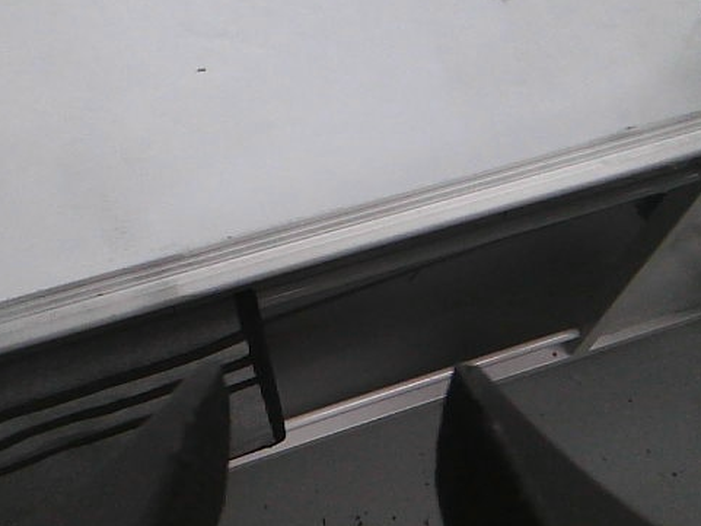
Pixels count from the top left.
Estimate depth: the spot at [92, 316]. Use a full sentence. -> From where the picture was taken, the spot at [92, 316] is about 27.4 cm away.
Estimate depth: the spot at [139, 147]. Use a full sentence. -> From where the picture was taken, the spot at [139, 147] is about 25.3 cm away.
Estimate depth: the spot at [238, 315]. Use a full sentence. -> From where the picture was taken, the spot at [238, 315] is about 39.9 cm away.
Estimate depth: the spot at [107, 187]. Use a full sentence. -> From where the picture was taken, the spot at [107, 187] is about 25.6 cm away.
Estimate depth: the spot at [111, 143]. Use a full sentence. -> From where the picture was taken, the spot at [111, 143] is about 24.9 cm away.
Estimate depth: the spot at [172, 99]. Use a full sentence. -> From where the picture was taken, the spot at [172, 99] is about 24.9 cm away.
